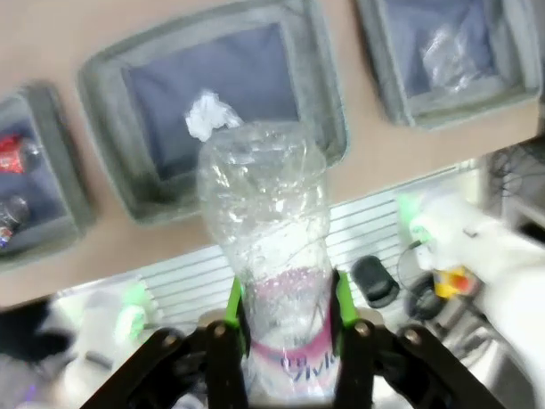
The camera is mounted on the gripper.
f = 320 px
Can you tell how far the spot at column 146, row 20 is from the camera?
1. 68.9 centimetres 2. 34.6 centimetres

2

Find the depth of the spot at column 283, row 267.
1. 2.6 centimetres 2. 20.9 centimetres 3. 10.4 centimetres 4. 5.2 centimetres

3

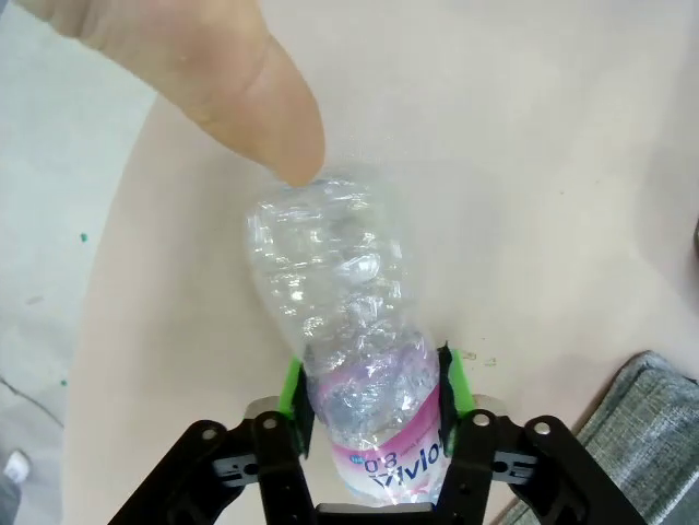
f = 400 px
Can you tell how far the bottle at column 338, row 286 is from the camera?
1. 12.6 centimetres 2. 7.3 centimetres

1

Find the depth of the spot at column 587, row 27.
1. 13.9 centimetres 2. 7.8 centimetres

1

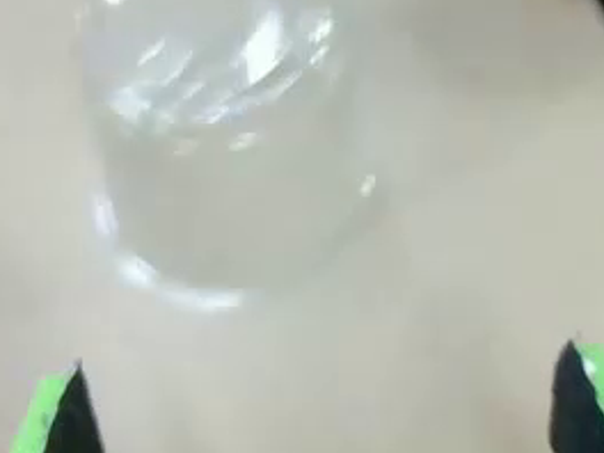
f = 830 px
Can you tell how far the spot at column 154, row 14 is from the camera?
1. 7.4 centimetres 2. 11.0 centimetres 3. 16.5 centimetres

3

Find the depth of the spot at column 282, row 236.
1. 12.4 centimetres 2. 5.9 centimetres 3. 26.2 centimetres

3

